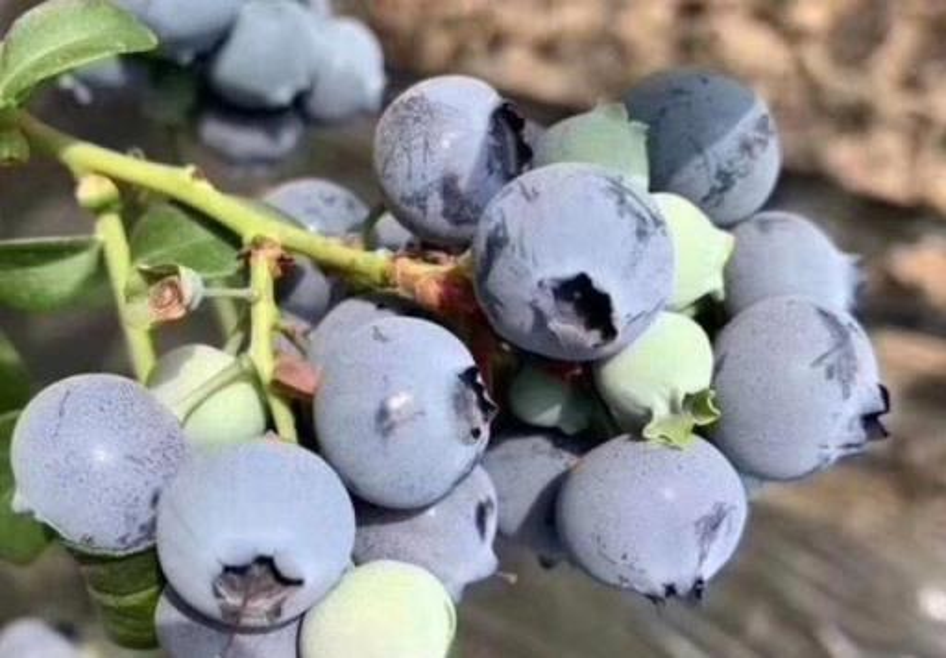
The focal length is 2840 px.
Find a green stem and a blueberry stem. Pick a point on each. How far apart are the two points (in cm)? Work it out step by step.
Green stem: at (207, 202), depth ≈ 25.4 cm
Blueberry stem: at (117, 265), depth ≈ 26.0 cm
Offset in the image plane ≈ 1.0 cm
Depth offset = 26.0 - 25.4 = 0.6 cm
Straight-line distance = sqrt(offset in the image plane^2 + depth offset^2) = sqrt(1.0^2 + 0.6^2) = 1.2 cm
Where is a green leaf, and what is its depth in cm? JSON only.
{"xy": [183, 243], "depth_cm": 25.6}
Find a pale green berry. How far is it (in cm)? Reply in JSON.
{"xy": [662, 381], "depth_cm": 23.0}
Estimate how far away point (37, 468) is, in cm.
23.1
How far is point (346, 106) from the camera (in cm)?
31.6
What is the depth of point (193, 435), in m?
0.235
